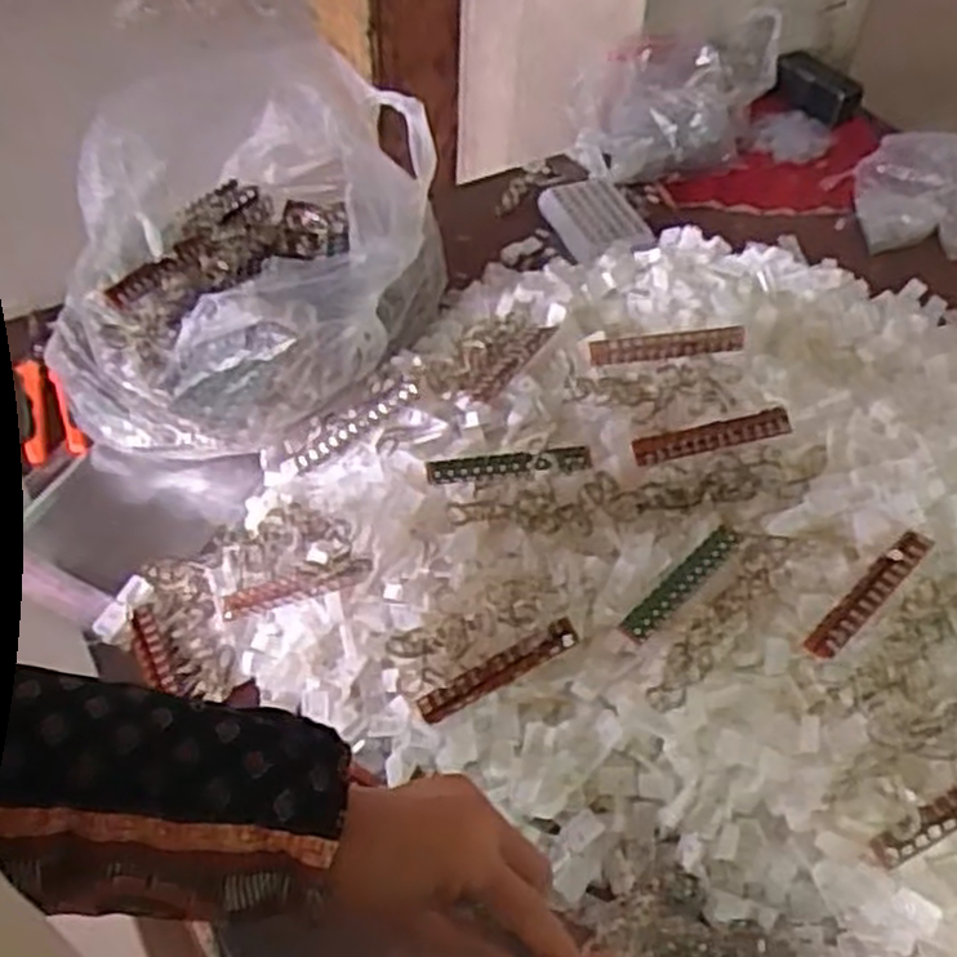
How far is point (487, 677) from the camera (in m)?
0.70
